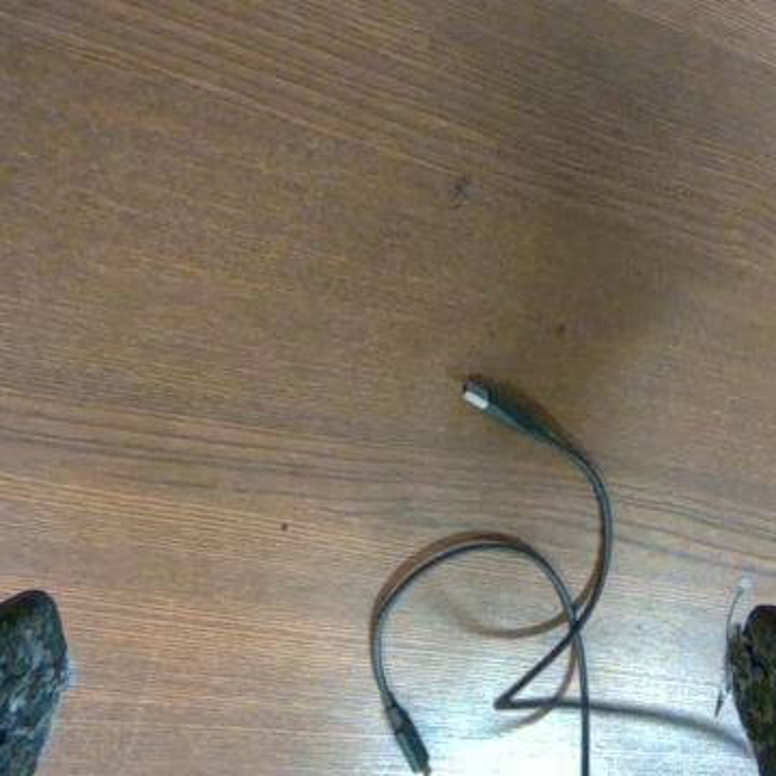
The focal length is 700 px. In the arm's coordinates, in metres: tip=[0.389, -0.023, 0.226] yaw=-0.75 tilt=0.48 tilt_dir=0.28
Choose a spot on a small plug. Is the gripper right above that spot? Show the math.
Small plug: pixel (406, 733)
Where the gripper would land: (280, 434)
Gap right in the picture: about 0.062 m
Gap up in the picture: about -0.155 m
Picture right, in the arm's axes = (cos(yaw), sin(yaw)) = (cos(-0.75), sin(-0.75)) = (0.732, -0.682)
Picture up, in the arm's axes = (-sin(yaw), cos(yaw)) = (0.682, 0.732)
Move = gap right * picture right + gap up * picture up = 0.062 * (0.732, -0.682) + (-0.155) * (0.682, 0.732) = (-0.060, -0.156) m
Goal = tip + move = (0.389, -0.023) + (-0.060, -0.156) = (0.329, -0.179) m
Length of the move = sqrt((-0.060)^2 + (-0.156)^2) = 0.167 m
Lined up (within 0.02 m)? 0.167 >= 0.02, so no
